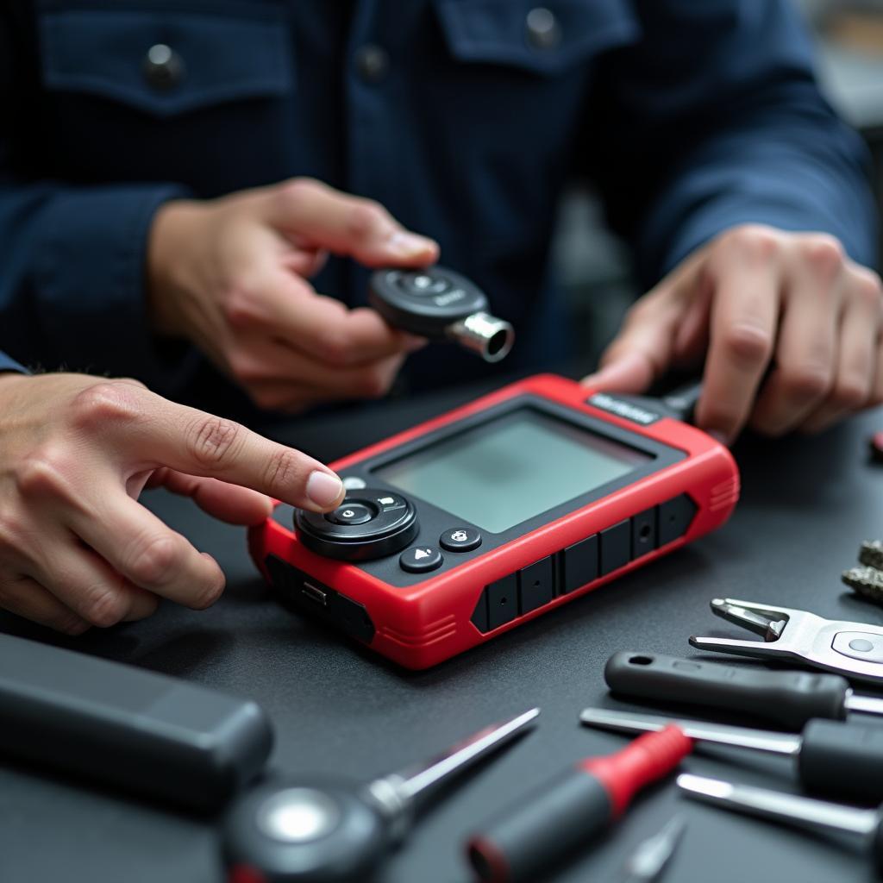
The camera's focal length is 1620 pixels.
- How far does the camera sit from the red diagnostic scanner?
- Close to 0.574 m.
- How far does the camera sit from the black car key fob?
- Close to 0.662 m.
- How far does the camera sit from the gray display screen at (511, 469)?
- Close to 0.607 m.
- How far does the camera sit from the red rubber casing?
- Close to 0.535 m.
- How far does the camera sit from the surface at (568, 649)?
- Close to 0.550 m.
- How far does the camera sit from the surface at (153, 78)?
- Close to 0.832 m.
